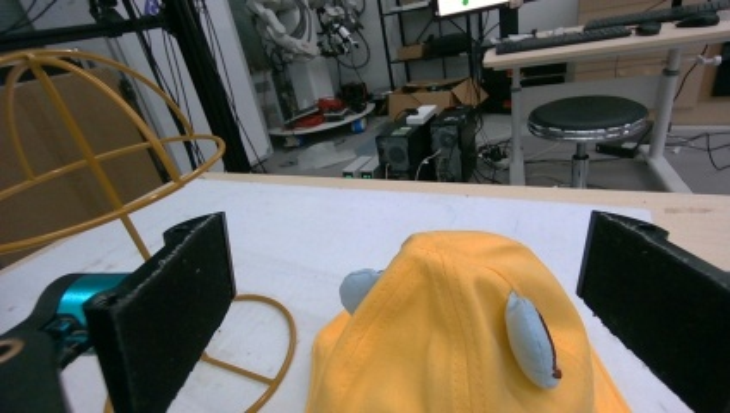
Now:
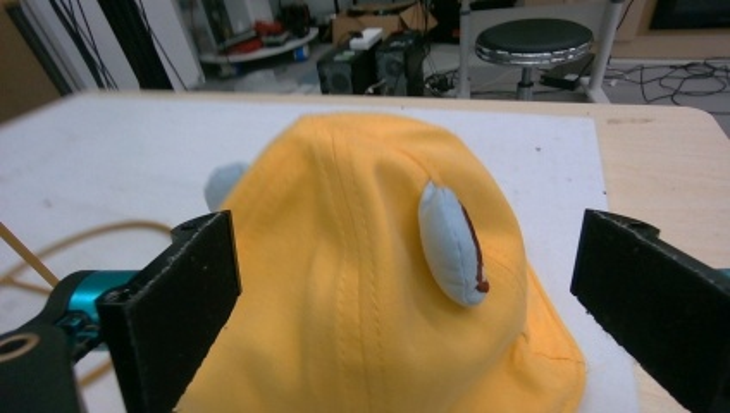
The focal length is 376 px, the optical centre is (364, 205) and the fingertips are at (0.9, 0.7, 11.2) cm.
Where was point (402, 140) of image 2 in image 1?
[488, 256]
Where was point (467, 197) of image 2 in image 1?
[540, 300]
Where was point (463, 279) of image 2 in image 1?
[543, 368]
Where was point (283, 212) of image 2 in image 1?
[404, 309]
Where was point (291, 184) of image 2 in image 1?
[412, 290]
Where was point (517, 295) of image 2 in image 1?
[584, 381]
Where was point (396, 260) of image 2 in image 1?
[492, 351]
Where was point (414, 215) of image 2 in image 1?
[501, 317]
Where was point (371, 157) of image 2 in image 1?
[471, 275]
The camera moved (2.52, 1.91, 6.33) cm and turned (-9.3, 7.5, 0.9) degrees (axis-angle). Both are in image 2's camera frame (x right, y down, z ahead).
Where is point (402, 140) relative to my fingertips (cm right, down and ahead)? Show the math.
Same point in image 1: (488, 256)
Lens distortion: small
Corrected for the turn = (488, 256) rotated by (9.3, -7.5, -0.9) degrees = (435, 192)
Shift in y = 192 - 140 = 52 px
Pixels from centre = 192 - 205 = -13 px
Depth = (focal length * move down - pixels from centre * move ahead) / shift = (376 * 1.91 - (-13) * 6.33) / 52 = (718.16 - (-82.29)) / 52 = 800.45 / 52 = 15.4 cm
Right of the camera = (x - centre x) * depth / focal length = (402 - 364) * 15.4 / 376 = 1.6 cm
Down from the camera = (y - centre y) * depth / focal length = (140 - 205) * 15.4 / 376 = -2.7 cm
Offset = (right, down, depth) - fingertips = (1.6, -2.7, 15.4) - (0.9, 0.7, 11.2) = (0.7, -3.4, 4.2) cm
If I closed now, would that point be between the fingertips? no
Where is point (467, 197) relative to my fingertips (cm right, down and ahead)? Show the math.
Same point in image 1: (540, 300)
Lens distortion: small
Corrected for the turn = (540, 300) rotated by (9.3, -7.5, -0.9) degrees = (480, 232)
Shift in y = 232 - 197 = 35 px
Pixels from centre = 232 - 205 = 27 px
Depth = (focal length * move down - pixels from centre * move ahead) / shift = (376 * 1.91 - 27 * 6.33) / 35 = (718.16 - 170.91) / 35 = 547.25 / 35 = 15.6 cm
Right of the camera = (x - centre x) * depth / focal length = (467 - 364) * 15.6 / 376 = 4.3 cm
Down from the camera = (y - centre y) * depth / focal length = (197 - 205) * 15.6 / 376 = -0.3 cm
Offset = (right, down, depth) - fingertips = (4.3, -0.3, 15.6) - (0.9, 0.7, 11.2) = (3.4, -1.0, 4.4) cm
If I closed now, would that point be between the fingertips? no
